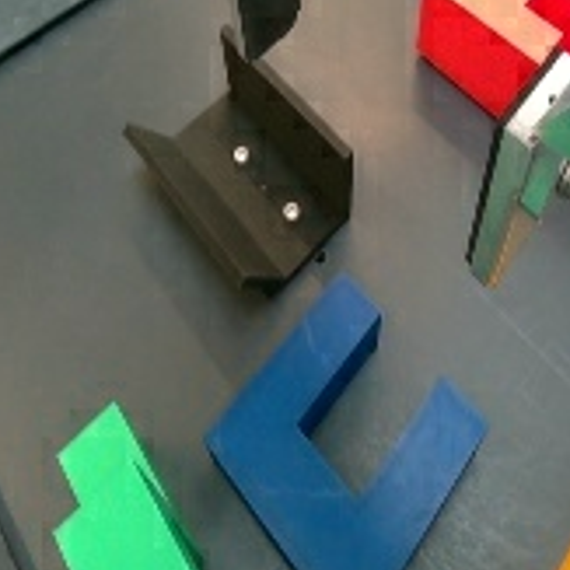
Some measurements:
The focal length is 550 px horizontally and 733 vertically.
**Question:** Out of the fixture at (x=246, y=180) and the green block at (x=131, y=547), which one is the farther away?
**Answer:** the fixture

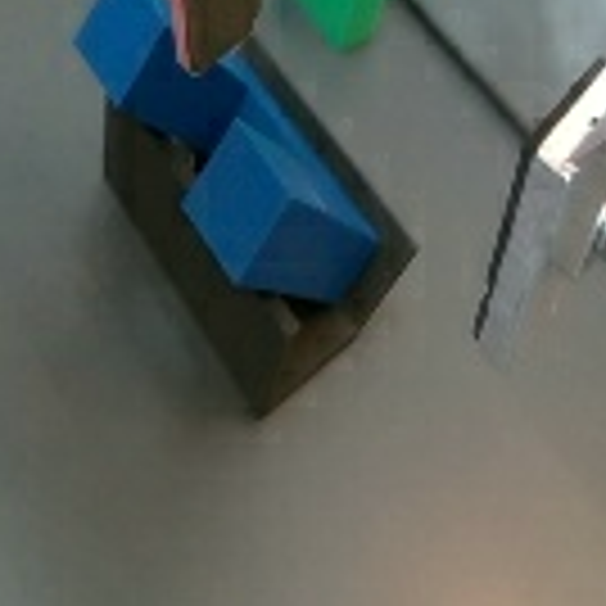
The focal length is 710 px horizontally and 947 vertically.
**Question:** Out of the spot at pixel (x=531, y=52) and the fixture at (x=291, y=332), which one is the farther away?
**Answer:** the spot at pixel (x=531, y=52)

